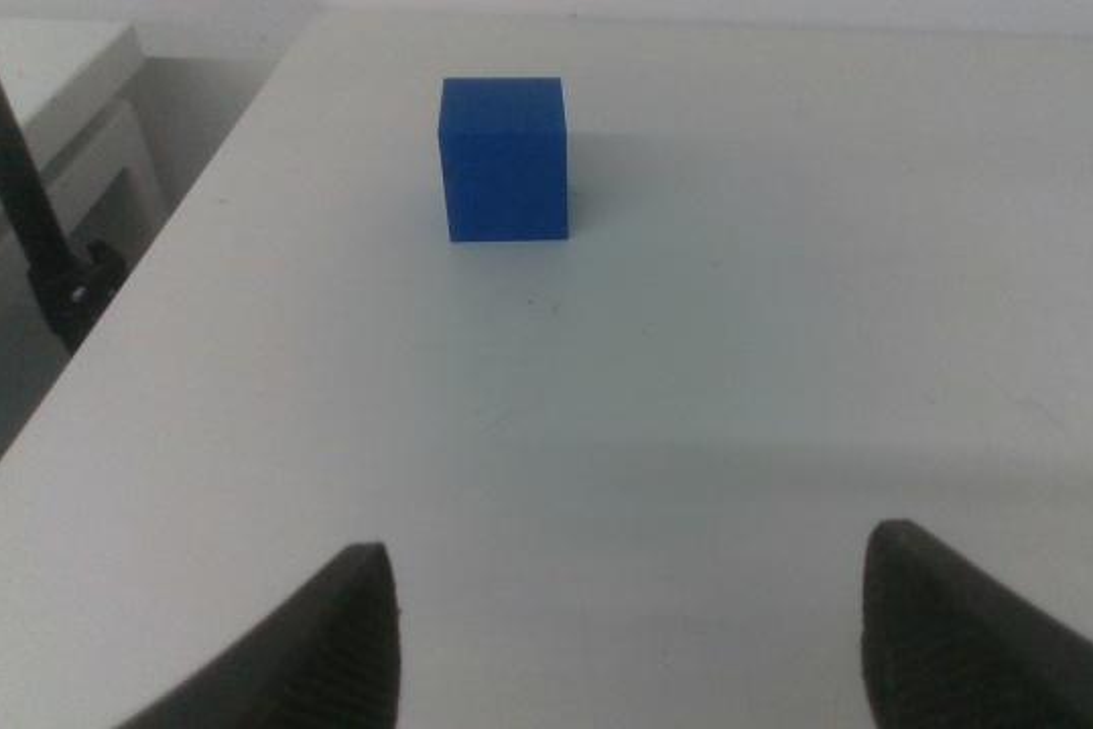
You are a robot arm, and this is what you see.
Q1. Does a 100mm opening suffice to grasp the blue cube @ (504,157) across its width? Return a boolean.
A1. True

